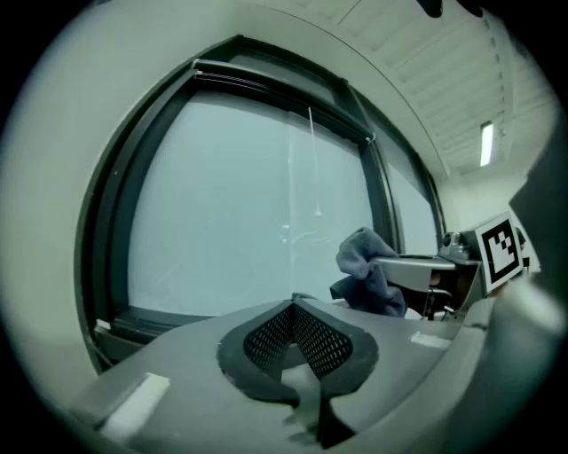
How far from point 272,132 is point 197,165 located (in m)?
0.255

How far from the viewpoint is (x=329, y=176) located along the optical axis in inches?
16.51

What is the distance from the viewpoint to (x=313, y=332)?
0.244 ft

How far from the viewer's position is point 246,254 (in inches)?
12.00

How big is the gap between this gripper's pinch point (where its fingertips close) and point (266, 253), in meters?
0.216

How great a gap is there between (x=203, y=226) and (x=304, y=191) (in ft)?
0.931

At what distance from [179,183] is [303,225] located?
344mm

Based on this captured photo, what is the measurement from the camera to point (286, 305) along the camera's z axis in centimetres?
9.6

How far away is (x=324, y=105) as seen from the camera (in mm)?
417

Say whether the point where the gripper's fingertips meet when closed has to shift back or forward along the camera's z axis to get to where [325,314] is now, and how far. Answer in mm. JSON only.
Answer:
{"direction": "back", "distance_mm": 31}

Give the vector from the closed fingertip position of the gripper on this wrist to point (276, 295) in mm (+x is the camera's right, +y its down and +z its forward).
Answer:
(-30, 115, 199)

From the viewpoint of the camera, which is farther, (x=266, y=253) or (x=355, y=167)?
(x=355, y=167)

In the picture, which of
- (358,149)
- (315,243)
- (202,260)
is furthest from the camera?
(358,149)

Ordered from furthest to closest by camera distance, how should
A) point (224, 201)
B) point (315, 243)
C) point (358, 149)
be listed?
1. point (358, 149)
2. point (315, 243)
3. point (224, 201)

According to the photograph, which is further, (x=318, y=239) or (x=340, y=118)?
(x=340, y=118)

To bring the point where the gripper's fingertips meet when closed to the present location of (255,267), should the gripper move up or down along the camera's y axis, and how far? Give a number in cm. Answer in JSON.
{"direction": "down", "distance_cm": 4.1}

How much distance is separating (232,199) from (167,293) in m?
0.277

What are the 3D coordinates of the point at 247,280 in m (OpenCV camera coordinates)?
(-0.090, 0.125, 0.295)

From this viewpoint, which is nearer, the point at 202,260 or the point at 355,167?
the point at 202,260

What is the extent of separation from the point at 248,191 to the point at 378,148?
0.621m

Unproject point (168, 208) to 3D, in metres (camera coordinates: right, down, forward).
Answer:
(-0.285, -0.046, 0.263)

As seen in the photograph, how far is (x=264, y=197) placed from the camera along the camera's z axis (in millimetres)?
340

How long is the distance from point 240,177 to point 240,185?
0.078 feet

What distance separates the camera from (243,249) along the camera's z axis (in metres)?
0.305

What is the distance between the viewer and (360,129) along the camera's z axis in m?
0.477

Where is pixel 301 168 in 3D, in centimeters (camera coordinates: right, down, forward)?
(4.9, -18.4, 39.0)

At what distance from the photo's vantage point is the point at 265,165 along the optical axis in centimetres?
35.7
